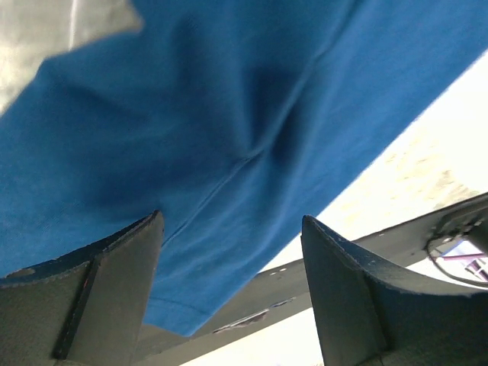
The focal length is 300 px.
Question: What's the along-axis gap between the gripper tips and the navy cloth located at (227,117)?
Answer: 3cm more.

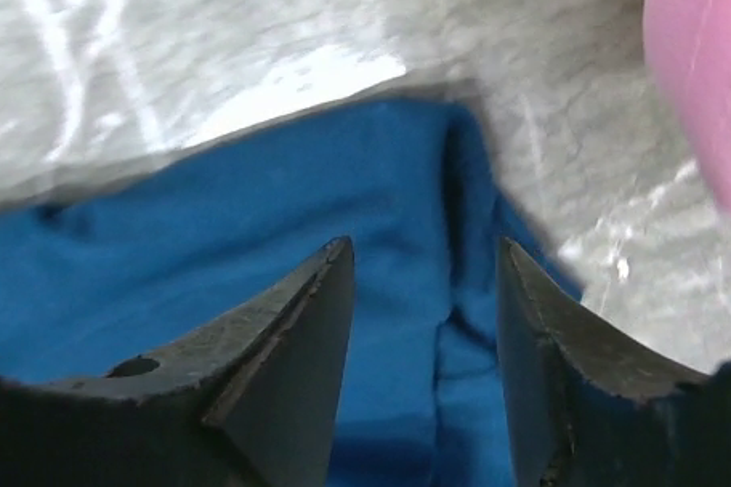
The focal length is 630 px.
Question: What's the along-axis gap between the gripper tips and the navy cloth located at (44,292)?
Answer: 3cm more.

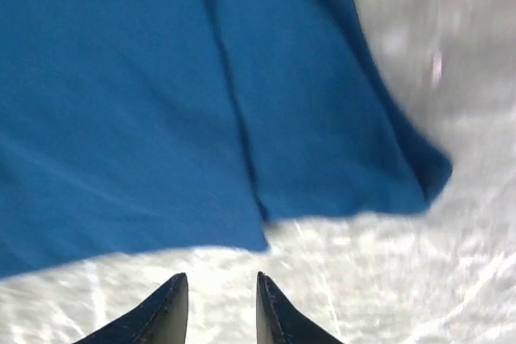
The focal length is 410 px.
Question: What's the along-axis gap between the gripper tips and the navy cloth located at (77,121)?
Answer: 8cm more.

